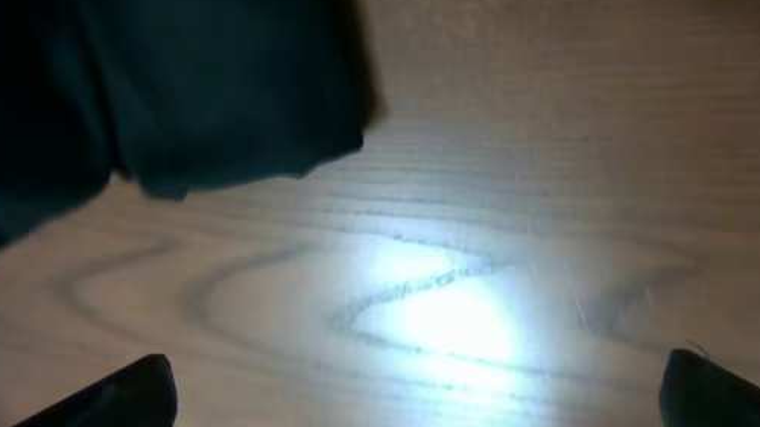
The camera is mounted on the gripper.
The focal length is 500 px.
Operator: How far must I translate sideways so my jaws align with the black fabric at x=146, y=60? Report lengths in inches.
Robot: To line the gripper up with the black fabric at x=146, y=60, it needs to move 4.9 in left.
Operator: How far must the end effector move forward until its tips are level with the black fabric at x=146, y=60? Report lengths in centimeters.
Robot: Looking down the gripper's axis, the fingertips are behind the black fabric at x=146, y=60 by 16.4 cm.
